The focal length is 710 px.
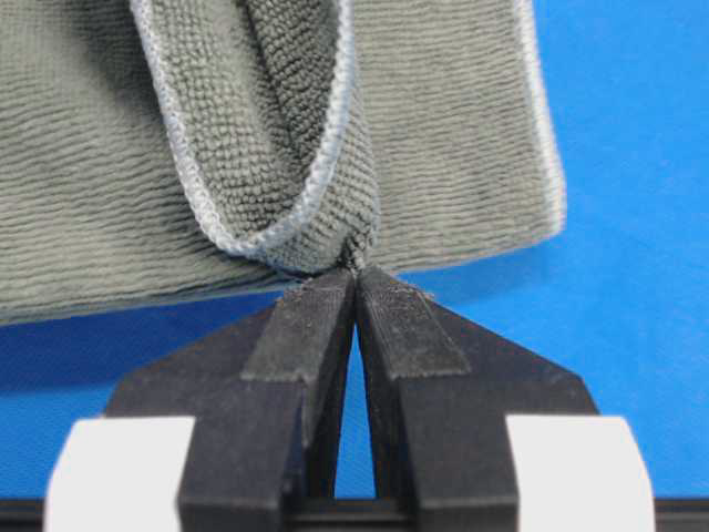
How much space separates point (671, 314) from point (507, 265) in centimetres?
4.4

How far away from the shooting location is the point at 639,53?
0.616 feet

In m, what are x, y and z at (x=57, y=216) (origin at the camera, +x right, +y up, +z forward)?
(-0.068, 0.011, 0.168)

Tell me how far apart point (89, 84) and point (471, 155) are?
0.10 m

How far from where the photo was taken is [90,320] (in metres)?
0.18

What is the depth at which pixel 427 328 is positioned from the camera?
99 millimetres

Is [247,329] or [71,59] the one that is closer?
[247,329]

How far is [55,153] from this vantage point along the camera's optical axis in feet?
0.55

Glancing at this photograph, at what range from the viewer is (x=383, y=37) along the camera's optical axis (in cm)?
17.6

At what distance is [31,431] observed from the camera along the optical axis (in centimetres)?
17.3

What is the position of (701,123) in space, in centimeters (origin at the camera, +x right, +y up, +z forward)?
(9.6, 3.7, 18.7)

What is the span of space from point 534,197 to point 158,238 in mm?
91

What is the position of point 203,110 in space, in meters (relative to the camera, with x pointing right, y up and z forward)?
(-0.031, 0.034, 0.159)

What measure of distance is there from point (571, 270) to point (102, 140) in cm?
12.1

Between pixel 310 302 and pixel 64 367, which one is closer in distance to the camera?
pixel 310 302

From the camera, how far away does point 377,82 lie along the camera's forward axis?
0.17 m

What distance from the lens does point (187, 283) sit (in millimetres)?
165

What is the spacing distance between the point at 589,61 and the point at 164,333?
13.3 centimetres

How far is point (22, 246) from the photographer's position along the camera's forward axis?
0.17m

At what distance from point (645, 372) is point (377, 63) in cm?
10.4

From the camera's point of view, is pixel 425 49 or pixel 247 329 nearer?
pixel 247 329
